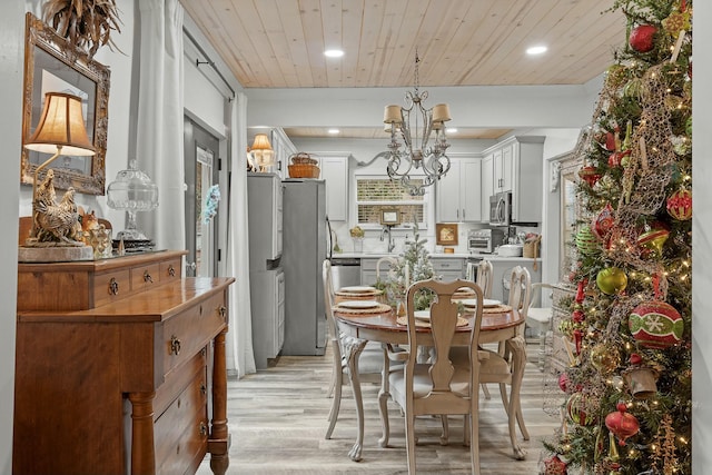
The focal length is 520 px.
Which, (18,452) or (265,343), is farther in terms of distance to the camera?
(265,343)

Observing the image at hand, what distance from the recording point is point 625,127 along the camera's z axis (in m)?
1.65

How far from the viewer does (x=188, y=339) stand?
5.74ft

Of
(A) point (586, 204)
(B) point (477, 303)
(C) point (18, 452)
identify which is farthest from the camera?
(B) point (477, 303)

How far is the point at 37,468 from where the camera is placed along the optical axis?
1.41 meters

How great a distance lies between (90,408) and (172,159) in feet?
5.50

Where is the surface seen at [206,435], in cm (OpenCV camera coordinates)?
(-67, 89, 233)

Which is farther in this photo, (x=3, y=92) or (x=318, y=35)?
(x=318, y=35)

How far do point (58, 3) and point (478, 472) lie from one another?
8.97 feet

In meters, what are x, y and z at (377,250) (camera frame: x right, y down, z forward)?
(0.31, 0.19, 7.48)

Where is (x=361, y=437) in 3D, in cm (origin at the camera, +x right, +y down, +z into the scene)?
(3, 113, 292)

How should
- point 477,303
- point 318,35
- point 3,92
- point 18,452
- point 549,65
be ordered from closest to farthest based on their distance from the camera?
1. point 3,92
2. point 18,452
3. point 477,303
4. point 318,35
5. point 549,65

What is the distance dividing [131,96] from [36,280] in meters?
1.47

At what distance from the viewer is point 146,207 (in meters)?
2.20

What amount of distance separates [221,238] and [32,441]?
318cm

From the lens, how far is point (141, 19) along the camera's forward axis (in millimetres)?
2646

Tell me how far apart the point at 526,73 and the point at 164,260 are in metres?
3.54

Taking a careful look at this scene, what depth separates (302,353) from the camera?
5.24m

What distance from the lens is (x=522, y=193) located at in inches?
240

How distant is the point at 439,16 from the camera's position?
10.5ft

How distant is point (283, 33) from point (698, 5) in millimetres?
2705

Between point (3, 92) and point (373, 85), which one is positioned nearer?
point (3, 92)

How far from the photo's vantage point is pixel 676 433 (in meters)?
1.41
